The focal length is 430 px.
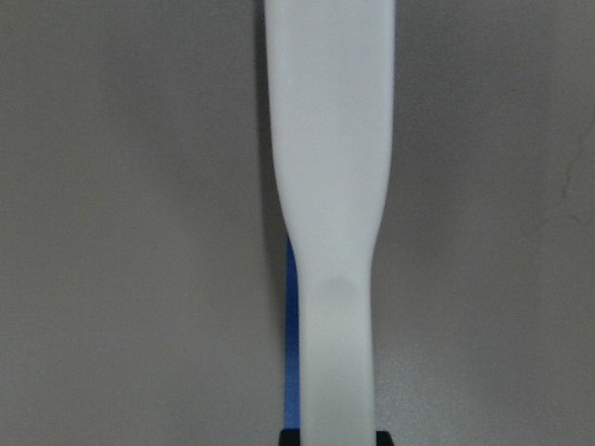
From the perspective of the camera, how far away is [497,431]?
0.698 ft

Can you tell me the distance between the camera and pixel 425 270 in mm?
201

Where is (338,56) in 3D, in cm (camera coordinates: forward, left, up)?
(12.6, -1.2, 4.9)

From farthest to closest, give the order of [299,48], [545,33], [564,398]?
[564,398] > [545,33] > [299,48]

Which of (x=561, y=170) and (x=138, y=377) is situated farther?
(x=138, y=377)

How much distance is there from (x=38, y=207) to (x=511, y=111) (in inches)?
8.66

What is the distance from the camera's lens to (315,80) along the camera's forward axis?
4.98 inches

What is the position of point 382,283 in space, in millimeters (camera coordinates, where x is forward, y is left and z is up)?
(203, -40, -29)

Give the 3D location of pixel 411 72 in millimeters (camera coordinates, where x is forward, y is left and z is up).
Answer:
(186, -49, 64)

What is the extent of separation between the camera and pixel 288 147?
130 millimetres

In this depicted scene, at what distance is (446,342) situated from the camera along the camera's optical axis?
20.6cm

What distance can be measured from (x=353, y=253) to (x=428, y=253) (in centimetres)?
8.2

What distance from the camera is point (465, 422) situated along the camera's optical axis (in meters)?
0.213

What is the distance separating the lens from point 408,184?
7.64 inches

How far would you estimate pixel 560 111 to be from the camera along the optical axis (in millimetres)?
186

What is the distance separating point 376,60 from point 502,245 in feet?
0.378

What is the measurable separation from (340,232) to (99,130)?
0.130m

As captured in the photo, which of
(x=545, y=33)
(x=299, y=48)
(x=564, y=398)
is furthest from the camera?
(x=564, y=398)

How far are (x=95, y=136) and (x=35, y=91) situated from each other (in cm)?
3.3

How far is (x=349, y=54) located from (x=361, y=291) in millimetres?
71

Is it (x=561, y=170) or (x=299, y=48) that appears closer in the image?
(x=299, y=48)

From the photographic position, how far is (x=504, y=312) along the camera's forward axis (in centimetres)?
20.3
